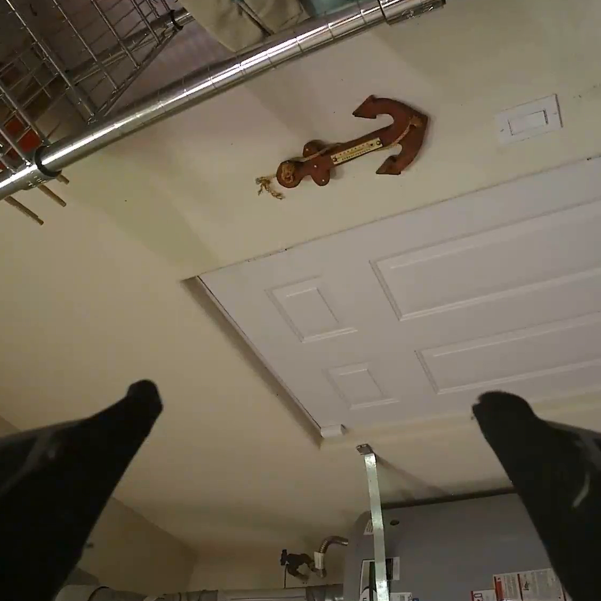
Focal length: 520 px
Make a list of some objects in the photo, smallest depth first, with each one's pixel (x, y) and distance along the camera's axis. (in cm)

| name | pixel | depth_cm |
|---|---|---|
| gray metal pipe | [177, 19] | 87.6 |
| white light switch | [522, 122] | 92.4 |
| brown wooden anchor | [408, 128] | 93.2 |

